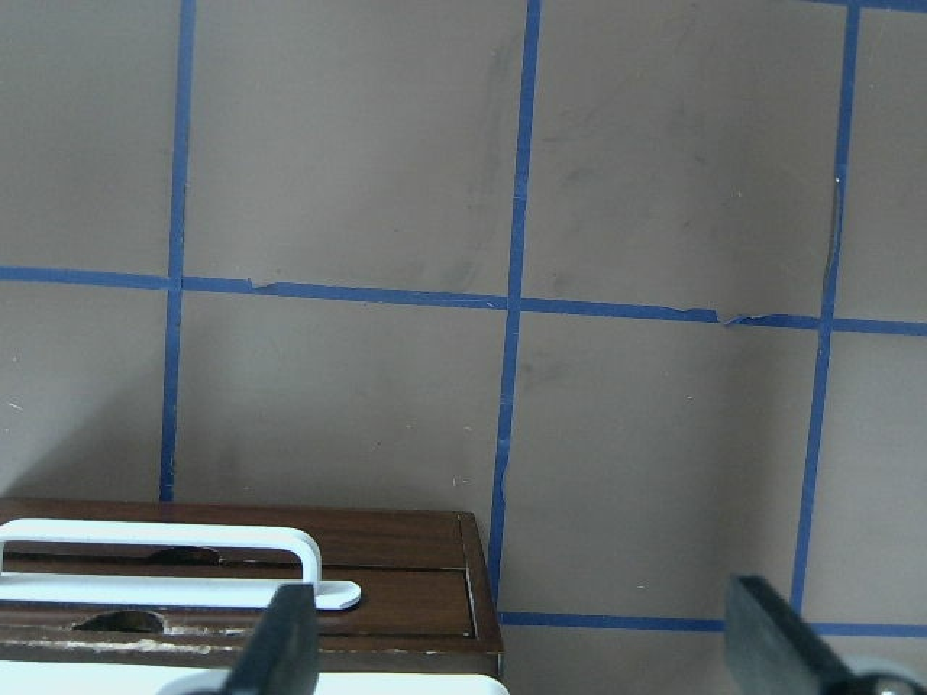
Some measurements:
Q: Is the white bar handle at (297, 542) on the gripper's right or left side?
A: That's left.
Q: With 70 millimeters more along my pointing direction, would I still be short of the white bar handle at (297, 542)?
A: yes
